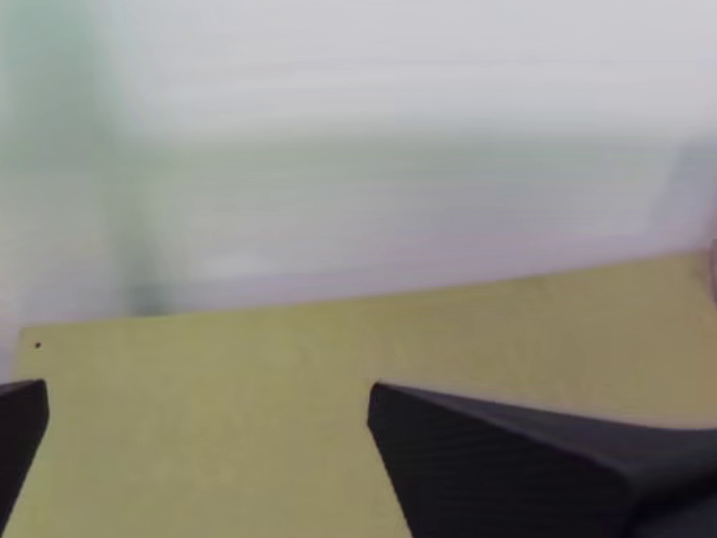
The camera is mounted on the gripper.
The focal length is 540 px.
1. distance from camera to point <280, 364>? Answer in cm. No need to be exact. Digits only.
54
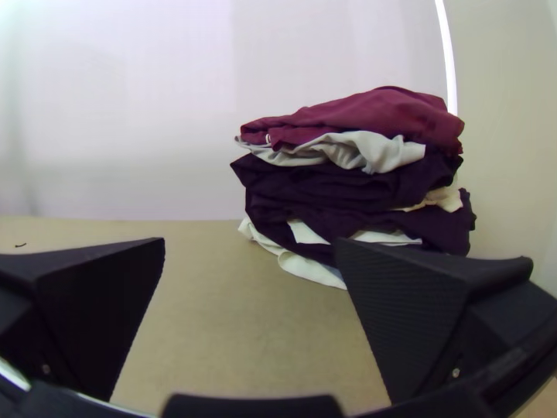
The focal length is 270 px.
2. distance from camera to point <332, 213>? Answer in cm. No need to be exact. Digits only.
32
